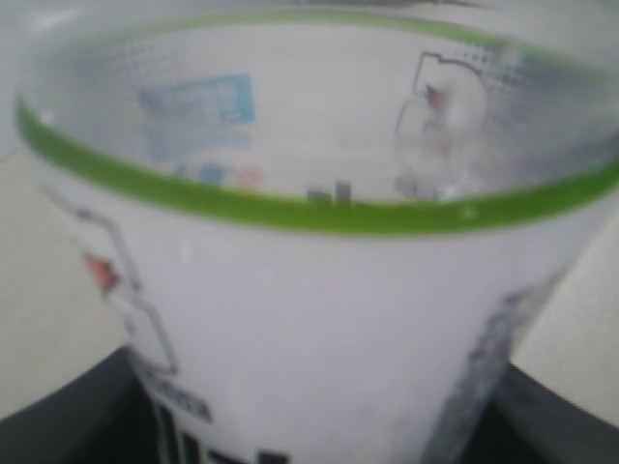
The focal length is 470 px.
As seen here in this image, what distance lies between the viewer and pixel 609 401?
164mm

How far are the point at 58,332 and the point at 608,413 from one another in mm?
233

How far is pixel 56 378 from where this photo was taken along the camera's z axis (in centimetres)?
21.0

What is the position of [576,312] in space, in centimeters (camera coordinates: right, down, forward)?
(10.9, 4.2, 19.5)

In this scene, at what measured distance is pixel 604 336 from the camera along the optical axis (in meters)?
0.185

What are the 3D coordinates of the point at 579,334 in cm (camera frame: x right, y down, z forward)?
(10.6, 4.8, 18.7)

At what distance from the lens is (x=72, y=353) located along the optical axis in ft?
0.723

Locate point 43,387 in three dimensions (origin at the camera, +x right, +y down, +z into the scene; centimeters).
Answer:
(-11.4, 7.6, 20.7)

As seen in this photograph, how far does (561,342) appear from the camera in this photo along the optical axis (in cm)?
18.6

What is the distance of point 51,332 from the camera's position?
23.4cm

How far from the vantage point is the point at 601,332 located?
187 millimetres

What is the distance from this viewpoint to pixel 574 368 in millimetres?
176

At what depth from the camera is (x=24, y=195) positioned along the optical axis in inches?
13.88
